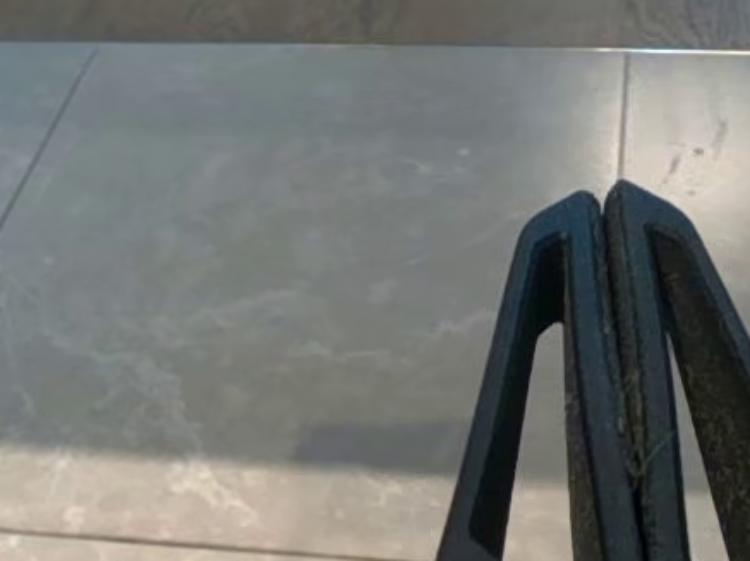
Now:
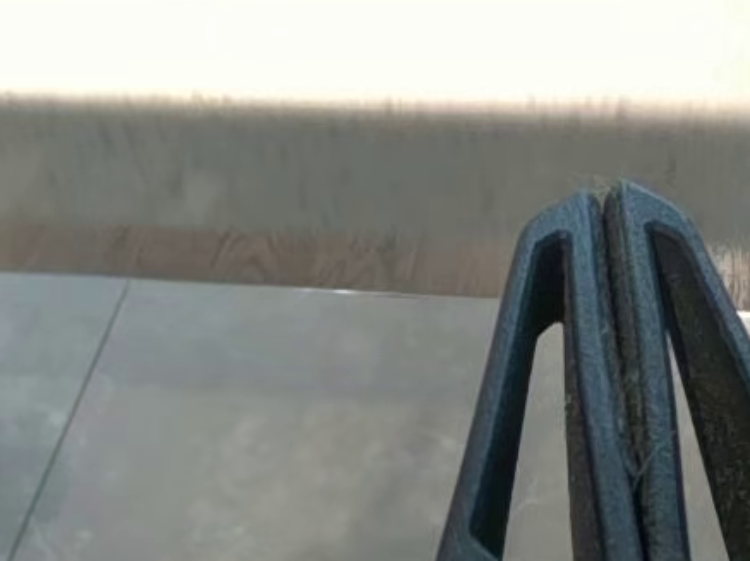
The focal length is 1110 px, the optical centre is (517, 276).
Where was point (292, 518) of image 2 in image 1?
[264, 239]
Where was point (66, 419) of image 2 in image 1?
[30, 162]
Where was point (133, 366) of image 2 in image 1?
[100, 115]
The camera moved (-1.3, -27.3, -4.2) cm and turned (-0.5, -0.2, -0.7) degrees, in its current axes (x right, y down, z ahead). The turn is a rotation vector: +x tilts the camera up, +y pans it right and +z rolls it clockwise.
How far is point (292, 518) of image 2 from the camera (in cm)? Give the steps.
Same point in image 1: (264, 239)
Lens distortion: small
With the camera's turn undone = (264, 239) rotated by (0.5, 0.2, 0.7) degrees = (269, 226)
Shift in y = 226 − 518 = -292 px
Pixels from centre = 226 − 276 = -50 px
Depth = (focal length × move down − pixels from centre × move ahead) ÷ shift = (1110 × (-27.3) − (-50) × (-4.2)) ÷ (-292) = (-30303 − 210) ÷ (-292) = -30513 ÷ (-292) = 104.5 cm
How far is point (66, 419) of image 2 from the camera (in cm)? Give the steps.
Same point in image 1: (30, 162)
Lens distortion: small
With the camera's turn undone = (30, 162) rotated by (0.5, 0.2, 0.7) degrees = (36, 146)
Shift in y = 146 − 419 = -273 px
Pixels from centre = 146 − 276 = -130 px
Depth = (focal length × move down − pixels from centre × move ahead) ÷ shift = (1110 × (-27.3) − (-130) × (-4.2)) ÷ (-273) = (-30303 − 546) ÷ (-273) = -30849 ÷ (-273) = 113.0 cm
